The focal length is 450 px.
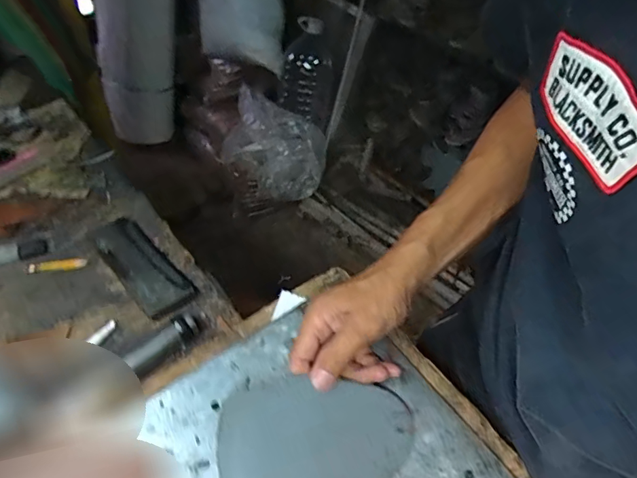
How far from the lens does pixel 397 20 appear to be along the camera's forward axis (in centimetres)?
149.0

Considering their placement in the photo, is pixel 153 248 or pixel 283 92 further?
pixel 283 92

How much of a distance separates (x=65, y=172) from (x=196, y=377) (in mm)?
396

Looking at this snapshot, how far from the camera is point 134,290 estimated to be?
47.7cm

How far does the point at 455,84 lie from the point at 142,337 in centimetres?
134.3

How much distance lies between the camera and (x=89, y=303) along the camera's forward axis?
18.68 inches

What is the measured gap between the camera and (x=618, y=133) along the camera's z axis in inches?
8.22

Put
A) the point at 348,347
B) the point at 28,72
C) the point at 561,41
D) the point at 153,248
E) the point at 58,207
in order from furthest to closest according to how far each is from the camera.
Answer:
the point at 28,72 → the point at 58,207 → the point at 153,248 → the point at 348,347 → the point at 561,41

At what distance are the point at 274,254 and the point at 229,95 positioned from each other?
62.9 cm

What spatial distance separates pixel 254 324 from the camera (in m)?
0.437

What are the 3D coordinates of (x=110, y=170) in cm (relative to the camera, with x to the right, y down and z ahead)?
(-29.1, -9.6, 63.3)

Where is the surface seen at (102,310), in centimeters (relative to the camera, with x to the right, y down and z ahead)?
(-22.3, 7.4, 46.9)

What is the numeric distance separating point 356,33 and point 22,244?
1229 millimetres

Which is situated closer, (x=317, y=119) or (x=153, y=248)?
(x=153, y=248)

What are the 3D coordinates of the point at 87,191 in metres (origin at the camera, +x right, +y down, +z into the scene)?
(-0.308, -0.063, 0.603)

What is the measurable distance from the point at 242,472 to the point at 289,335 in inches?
4.84

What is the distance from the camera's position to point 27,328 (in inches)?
17.79

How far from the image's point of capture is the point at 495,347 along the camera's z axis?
37.3 centimetres

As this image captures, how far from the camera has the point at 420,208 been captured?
5.668ft

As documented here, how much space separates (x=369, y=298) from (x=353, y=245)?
1321mm

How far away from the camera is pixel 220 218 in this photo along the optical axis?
5.501 ft

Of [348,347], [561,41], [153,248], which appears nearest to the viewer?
[561,41]
